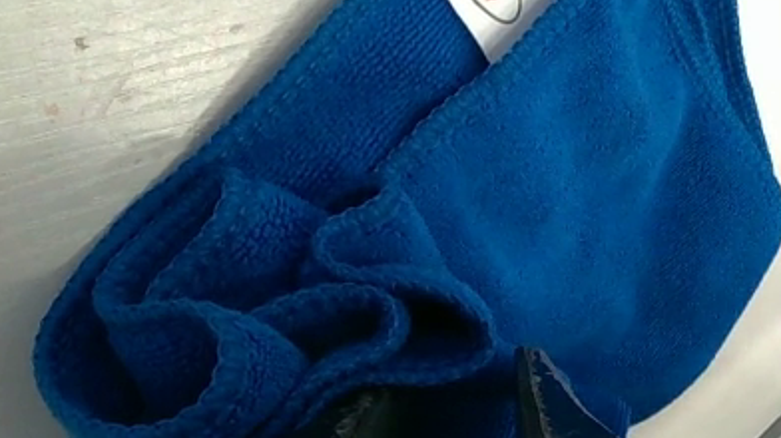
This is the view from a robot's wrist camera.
the towel at column 592, row 164 offset left or right: 2.9 centimetres right
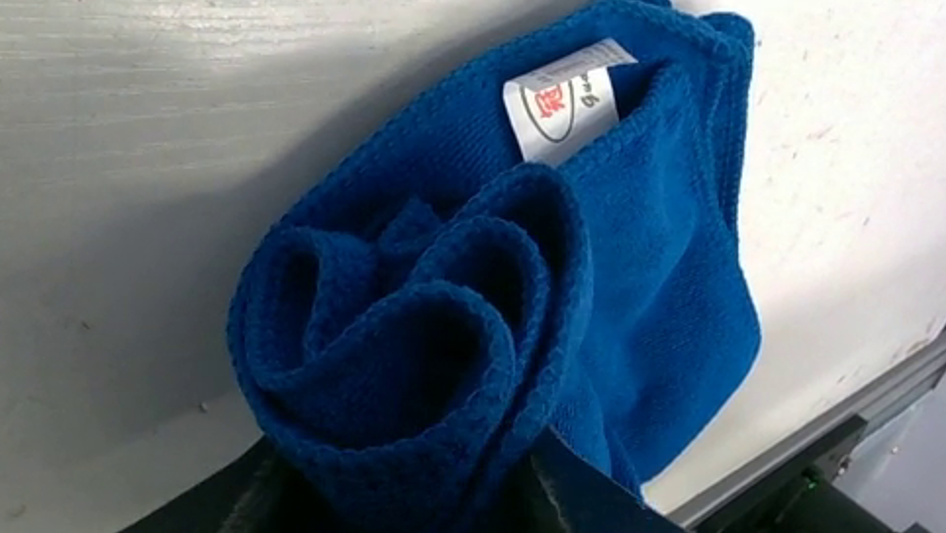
the small white tag at column 565, row 104 offset left or right: 2.8 centimetres right
